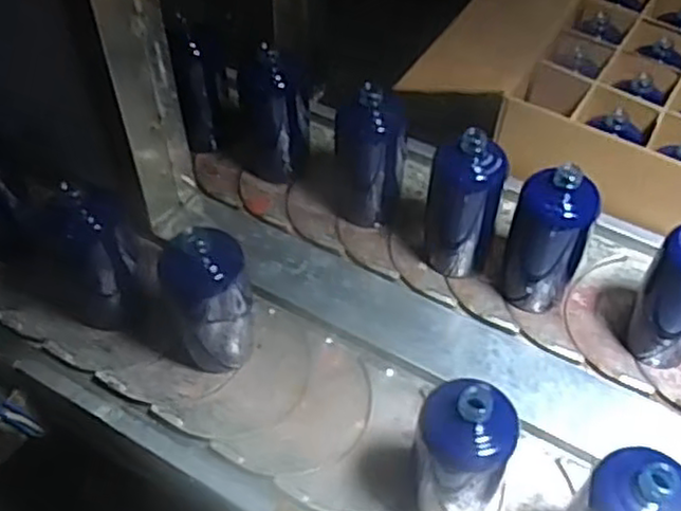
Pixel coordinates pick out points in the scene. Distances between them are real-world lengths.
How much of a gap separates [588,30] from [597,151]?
0.683ft

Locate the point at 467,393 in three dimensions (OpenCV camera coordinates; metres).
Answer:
(0.099, 0.107, 0.570)

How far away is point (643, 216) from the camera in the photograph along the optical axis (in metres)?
0.912

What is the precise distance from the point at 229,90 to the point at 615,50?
51.7 cm

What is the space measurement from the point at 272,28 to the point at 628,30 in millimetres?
489

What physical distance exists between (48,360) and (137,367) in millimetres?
98

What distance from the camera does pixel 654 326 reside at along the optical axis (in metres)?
0.773

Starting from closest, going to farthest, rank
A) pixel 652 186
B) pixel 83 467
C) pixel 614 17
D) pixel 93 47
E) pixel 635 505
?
pixel 635 505, pixel 93 47, pixel 652 186, pixel 614 17, pixel 83 467

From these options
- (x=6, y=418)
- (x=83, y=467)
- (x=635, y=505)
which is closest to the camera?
(x=635, y=505)

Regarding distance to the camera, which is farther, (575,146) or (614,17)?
(614,17)

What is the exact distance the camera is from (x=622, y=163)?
90.4 cm

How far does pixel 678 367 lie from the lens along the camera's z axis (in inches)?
31.27

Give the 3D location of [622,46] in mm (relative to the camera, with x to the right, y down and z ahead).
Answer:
(379, -281, 994)

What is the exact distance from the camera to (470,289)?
857 millimetres

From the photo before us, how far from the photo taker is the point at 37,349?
2.641 feet

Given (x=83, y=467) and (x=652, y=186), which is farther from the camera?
(x=83, y=467)

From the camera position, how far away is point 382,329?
82.0cm

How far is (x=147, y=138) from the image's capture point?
2.686 feet

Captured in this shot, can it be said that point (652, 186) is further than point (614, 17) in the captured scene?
No

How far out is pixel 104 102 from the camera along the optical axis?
30.53 inches

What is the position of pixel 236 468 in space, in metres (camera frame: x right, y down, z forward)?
(-0.103, 0.210, 0.721)

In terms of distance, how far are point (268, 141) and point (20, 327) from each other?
36.9cm

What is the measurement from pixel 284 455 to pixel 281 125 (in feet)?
1.323
